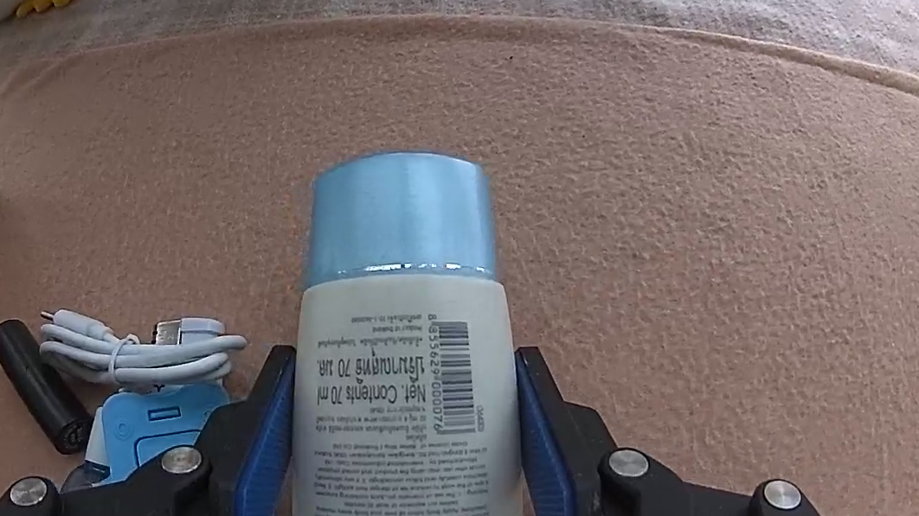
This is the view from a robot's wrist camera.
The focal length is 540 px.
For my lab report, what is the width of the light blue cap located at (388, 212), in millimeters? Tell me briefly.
The light blue cap located at (388, 212): about 40 millimetres.
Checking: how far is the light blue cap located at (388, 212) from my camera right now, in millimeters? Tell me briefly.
About 109 millimetres from the camera.
